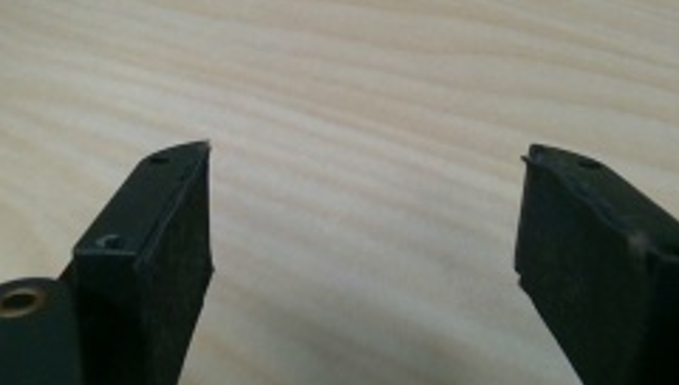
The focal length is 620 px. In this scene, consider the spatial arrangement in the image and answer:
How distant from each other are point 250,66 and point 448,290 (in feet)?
0.251

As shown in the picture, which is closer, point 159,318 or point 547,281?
point 159,318

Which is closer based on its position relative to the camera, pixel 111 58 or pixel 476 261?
pixel 476 261

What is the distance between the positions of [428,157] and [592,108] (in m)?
0.046

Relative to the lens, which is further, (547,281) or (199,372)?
(199,372)

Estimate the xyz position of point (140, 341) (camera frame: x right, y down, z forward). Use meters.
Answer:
(-0.023, 0.017, 0.070)

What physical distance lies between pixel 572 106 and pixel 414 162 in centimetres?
4.6

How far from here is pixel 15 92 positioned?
0.154 m

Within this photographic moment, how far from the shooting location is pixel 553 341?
0.131 m

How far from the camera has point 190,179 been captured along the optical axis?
0.086m

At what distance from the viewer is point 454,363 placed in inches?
5.04

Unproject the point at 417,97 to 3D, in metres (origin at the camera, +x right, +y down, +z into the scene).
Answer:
(0.020, -0.025, 0.159)

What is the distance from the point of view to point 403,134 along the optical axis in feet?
0.504

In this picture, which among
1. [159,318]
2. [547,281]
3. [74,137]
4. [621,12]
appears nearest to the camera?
[159,318]

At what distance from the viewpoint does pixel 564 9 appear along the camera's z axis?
0.579ft

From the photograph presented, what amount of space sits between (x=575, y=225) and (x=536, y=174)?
0.012 meters

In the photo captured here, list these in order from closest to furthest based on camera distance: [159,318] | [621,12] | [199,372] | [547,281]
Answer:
1. [159,318]
2. [547,281]
3. [199,372]
4. [621,12]

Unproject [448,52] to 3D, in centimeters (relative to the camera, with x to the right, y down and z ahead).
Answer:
(3.0, -3.8, 16.7)

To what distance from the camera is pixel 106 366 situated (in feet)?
0.234

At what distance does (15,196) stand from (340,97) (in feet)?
0.270

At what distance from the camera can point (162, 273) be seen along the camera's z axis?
0.244 ft

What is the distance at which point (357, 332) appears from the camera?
0.130 metres

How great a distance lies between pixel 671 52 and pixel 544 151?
9.8cm
